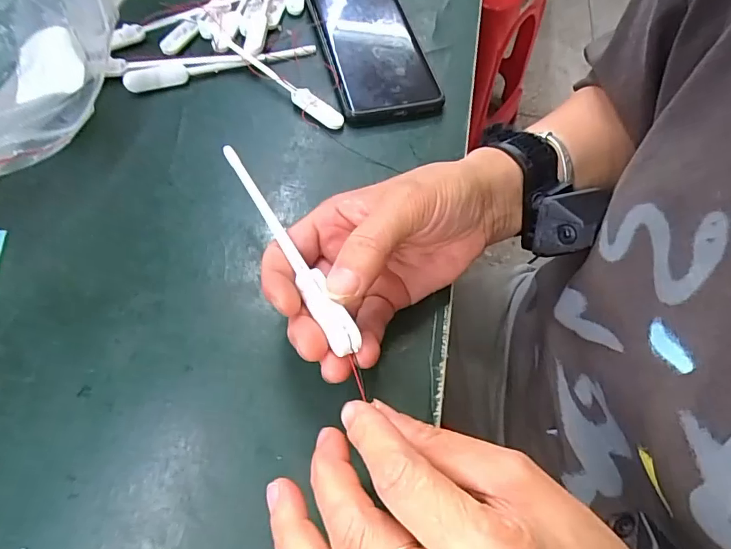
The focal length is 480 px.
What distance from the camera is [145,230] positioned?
0.298 m

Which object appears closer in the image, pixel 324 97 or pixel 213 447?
pixel 213 447

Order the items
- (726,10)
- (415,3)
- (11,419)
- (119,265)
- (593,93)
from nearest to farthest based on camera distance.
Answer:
(726,10) → (11,419) → (119,265) → (593,93) → (415,3)

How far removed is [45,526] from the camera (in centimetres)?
21.9

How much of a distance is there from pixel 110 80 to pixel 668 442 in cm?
42.2

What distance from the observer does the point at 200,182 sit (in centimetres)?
31.8

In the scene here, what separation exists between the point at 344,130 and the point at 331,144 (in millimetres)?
17

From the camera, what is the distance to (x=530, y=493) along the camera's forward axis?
171 mm

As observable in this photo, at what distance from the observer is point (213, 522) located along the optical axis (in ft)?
0.735

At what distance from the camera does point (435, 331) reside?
0.899 feet

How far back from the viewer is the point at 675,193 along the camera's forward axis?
22.0 centimetres

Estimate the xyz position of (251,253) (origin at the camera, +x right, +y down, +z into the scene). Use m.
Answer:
(-0.070, -0.013, 0.292)

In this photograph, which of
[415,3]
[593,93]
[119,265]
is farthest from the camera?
[415,3]

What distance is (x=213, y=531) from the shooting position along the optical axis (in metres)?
0.222

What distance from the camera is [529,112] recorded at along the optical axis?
137.5 cm

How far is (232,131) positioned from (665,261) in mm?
281

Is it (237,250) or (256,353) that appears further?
(237,250)

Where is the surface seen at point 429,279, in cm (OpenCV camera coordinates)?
(3.6, 0.3, 26.9)

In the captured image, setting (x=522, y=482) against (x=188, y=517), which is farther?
(x=188, y=517)

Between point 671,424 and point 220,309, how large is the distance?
241mm

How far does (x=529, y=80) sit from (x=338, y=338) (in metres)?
1.535

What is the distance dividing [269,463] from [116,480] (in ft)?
0.238

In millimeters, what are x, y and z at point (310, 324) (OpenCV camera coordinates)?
(-24, 22, 212)
